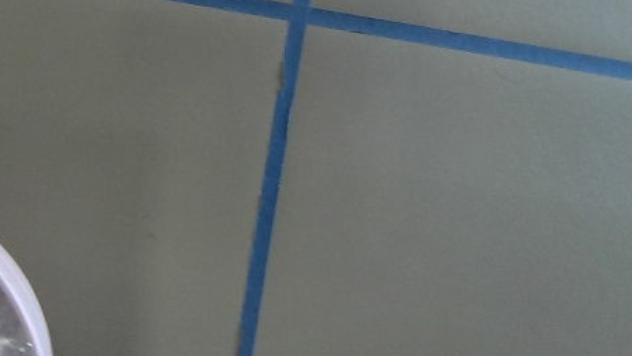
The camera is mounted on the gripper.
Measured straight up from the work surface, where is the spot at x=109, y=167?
0 mm
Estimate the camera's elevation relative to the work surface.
362 mm
